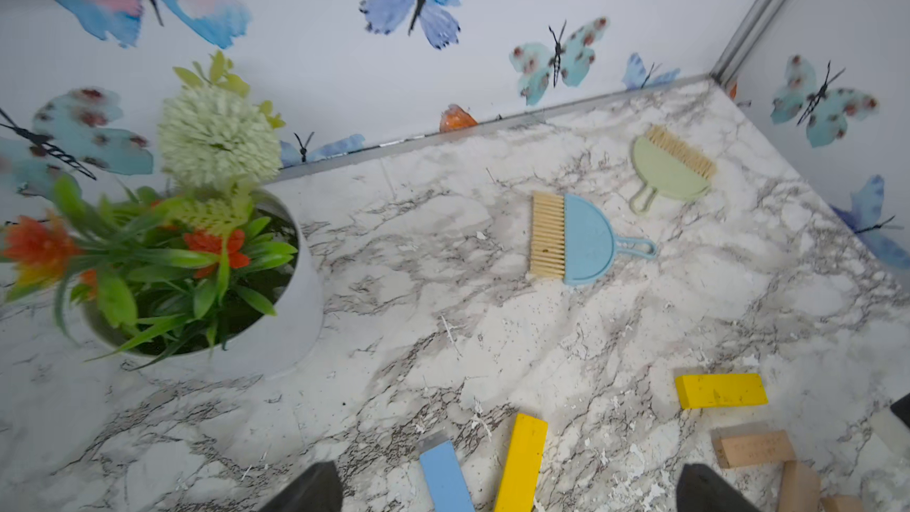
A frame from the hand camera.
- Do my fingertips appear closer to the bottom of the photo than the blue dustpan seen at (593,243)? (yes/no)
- yes
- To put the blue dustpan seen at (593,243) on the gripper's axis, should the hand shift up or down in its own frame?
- down
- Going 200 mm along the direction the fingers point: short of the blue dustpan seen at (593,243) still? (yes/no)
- yes
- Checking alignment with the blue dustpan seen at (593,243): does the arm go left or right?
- right
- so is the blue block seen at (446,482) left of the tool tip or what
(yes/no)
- yes
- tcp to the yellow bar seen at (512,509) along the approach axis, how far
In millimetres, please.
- approx. 115 mm
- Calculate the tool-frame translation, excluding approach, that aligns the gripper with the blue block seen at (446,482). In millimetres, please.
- left: 48 mm, then down: 183 mm
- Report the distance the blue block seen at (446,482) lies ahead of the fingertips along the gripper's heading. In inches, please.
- approx. 4.9 in
